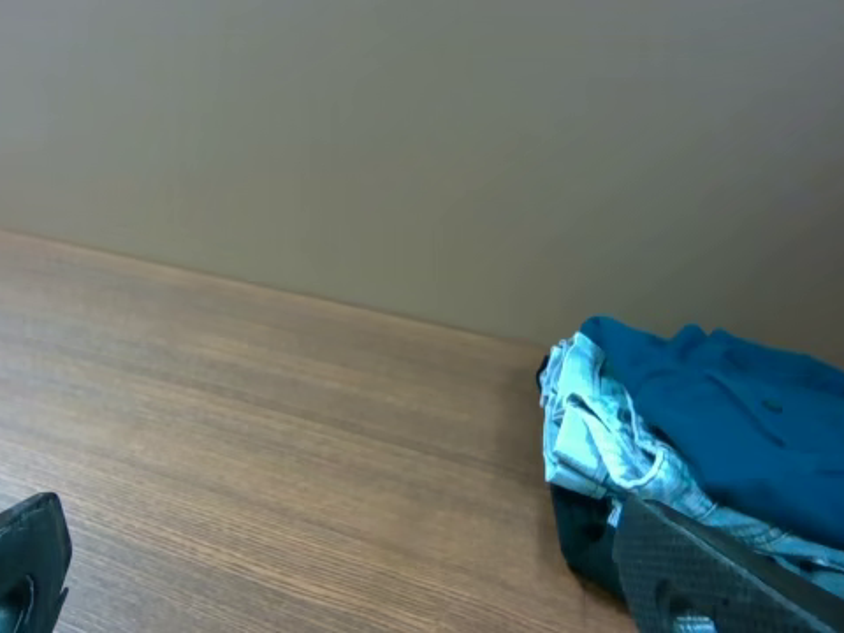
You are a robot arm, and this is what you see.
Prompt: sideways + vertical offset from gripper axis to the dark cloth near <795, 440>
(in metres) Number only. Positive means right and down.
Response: (0.259, 0.134)

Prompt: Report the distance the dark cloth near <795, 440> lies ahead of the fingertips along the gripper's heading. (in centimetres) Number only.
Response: 20.2

